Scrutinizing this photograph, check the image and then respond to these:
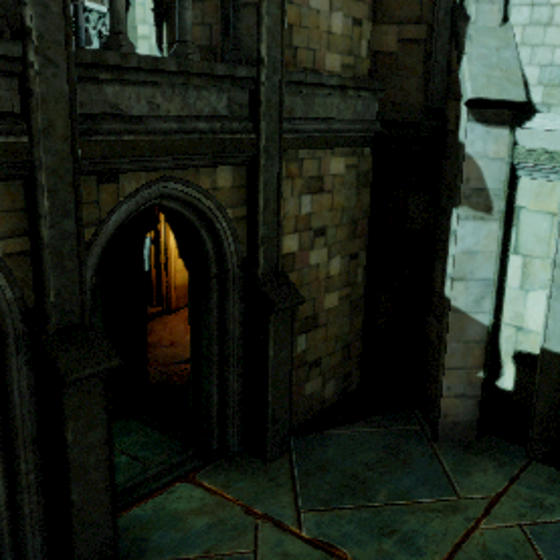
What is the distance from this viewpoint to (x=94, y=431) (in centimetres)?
785

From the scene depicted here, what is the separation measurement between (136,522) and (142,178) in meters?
4.57

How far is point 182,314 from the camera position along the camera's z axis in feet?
52.9

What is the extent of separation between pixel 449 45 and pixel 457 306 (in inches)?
168

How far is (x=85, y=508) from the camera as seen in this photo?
7.99m

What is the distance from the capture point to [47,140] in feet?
23.1

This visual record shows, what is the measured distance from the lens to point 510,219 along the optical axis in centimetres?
1009

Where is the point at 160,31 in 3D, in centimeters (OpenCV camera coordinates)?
(-250, -550, 1487)

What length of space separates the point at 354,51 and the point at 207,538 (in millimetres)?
7828

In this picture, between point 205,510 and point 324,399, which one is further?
point 324,399

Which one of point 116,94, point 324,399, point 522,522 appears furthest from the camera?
point 324,399

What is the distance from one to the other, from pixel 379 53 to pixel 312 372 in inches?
231

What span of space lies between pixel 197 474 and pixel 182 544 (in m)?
1.63

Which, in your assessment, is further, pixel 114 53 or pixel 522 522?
pixel 522 522

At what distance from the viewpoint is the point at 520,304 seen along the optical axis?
1025 centimetres

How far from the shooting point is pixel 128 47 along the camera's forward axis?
783 cm

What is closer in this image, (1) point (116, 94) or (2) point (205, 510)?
(1) point (116, 94)

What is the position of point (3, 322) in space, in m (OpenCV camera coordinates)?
(-2.83, 0.44, 7.45)

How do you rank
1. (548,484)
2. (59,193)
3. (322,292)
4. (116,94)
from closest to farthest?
(59,193) → (116,94) → (548,484) → (322,292)

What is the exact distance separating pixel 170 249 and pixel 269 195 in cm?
661

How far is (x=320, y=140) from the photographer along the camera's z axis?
1023 centimetres

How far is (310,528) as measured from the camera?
8887 millimetres

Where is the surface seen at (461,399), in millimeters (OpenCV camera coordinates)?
(3166, 2052, 10782)
